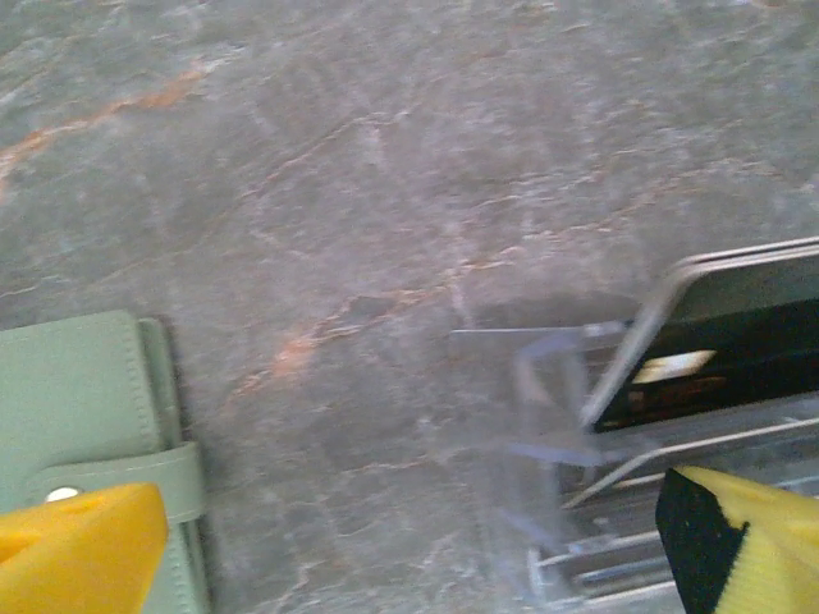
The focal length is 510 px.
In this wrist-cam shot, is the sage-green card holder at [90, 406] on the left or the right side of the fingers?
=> Left
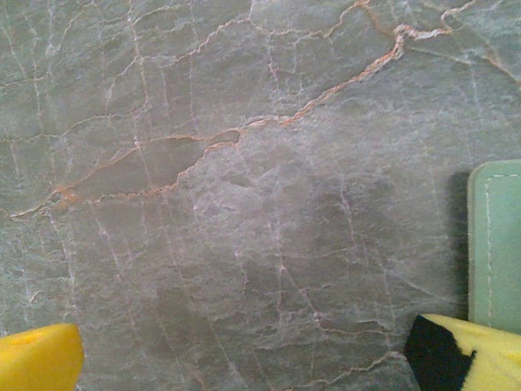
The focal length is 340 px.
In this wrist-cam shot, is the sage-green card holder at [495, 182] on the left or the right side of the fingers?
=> Right
